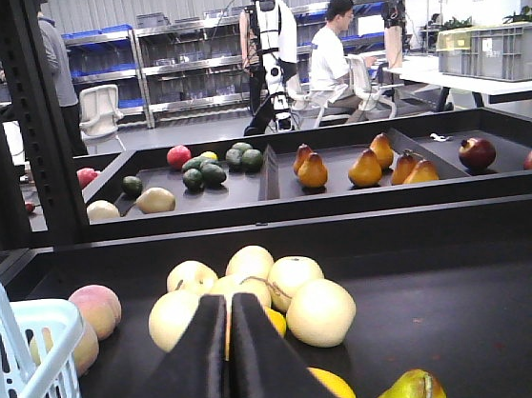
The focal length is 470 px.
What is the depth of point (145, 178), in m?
1.475
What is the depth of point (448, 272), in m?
0.711
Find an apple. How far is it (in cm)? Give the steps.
Position in the image: (478, 151)
Opposite edges: (477, 138), (477, 169)
Apparent size = 169 - 138 = 31 px
Real size ≈ 7.3 cm
Distance from the camera = focal length * real size / apparent size = 470 * 7.3 / 31 = 110.7 cm
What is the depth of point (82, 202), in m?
0.900
